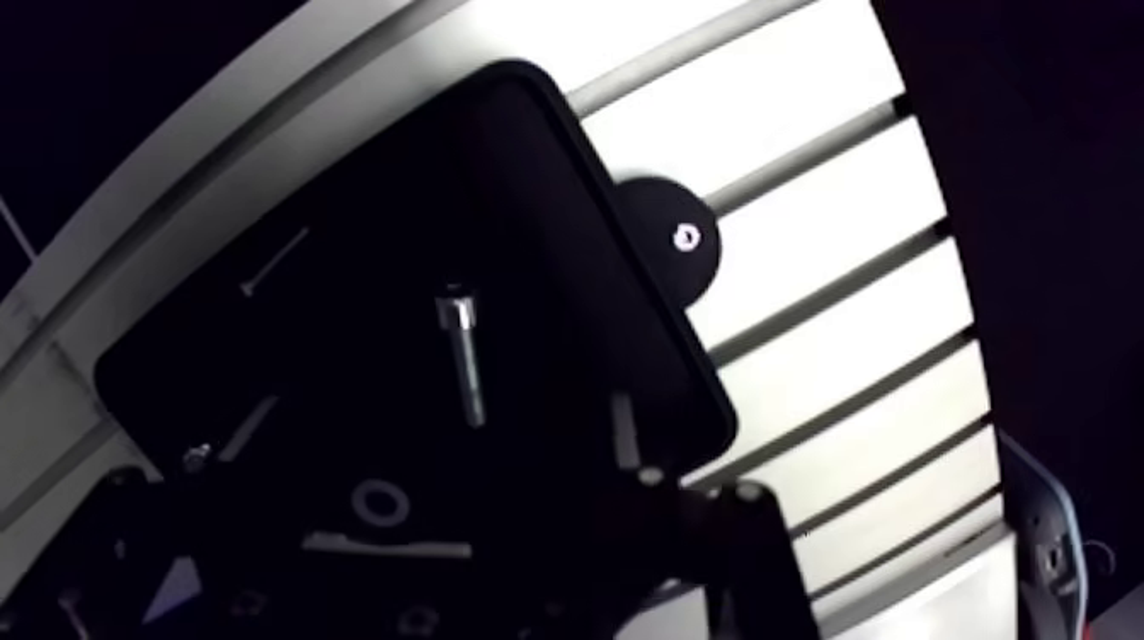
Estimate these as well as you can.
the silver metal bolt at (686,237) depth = 19.8 centimeters
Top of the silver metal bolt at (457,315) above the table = 1.7 centimeters
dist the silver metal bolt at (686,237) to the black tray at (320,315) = 12.1 centimeters
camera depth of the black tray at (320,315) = 20.6 centimeters
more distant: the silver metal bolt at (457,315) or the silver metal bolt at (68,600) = the silver metal bolt at (457,315)
